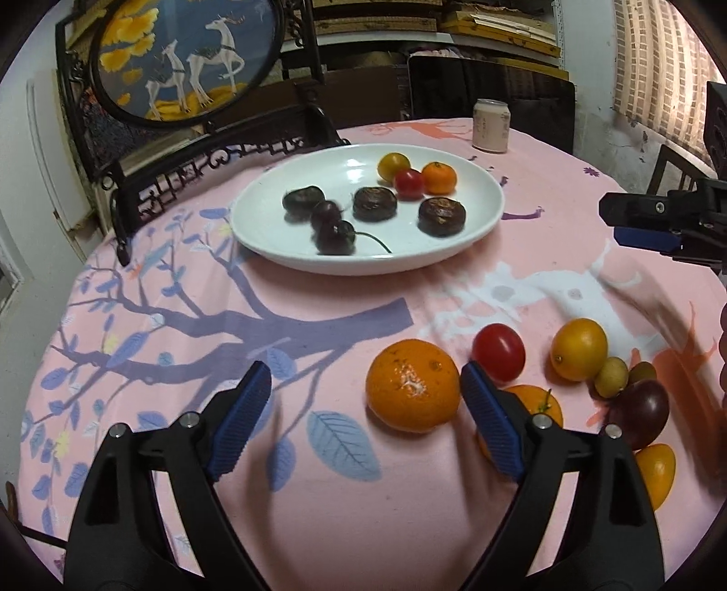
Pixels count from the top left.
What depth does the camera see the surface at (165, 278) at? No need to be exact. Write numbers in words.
Twenty-three centimetres
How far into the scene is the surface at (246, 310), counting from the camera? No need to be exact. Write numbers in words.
Nineteen centimetres
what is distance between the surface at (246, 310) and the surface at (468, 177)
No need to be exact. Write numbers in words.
Twenty-five centimetres
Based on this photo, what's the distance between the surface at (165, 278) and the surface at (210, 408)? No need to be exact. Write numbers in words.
Twenty-two centimetres
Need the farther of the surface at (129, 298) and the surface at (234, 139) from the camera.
The surface at (234, 139)
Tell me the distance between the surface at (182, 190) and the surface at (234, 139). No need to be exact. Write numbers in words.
Eleven centimetres
